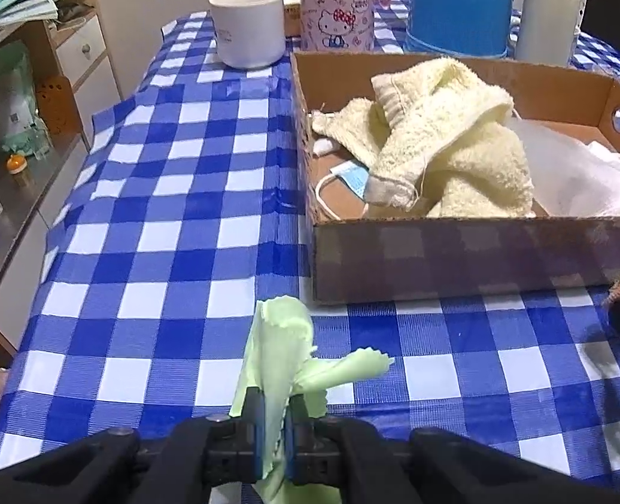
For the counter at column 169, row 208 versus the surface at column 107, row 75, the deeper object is the surface at column 107, row 75.
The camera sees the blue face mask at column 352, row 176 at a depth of 12.8 inches.
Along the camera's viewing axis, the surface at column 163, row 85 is 18.1 inches out.
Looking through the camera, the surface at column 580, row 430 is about 7.7 inches away.
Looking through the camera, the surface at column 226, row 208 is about 12.3 inches away.
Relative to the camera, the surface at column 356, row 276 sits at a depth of 9.2 inches.
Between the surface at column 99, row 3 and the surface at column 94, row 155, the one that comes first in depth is the surface at column 94, row 155.
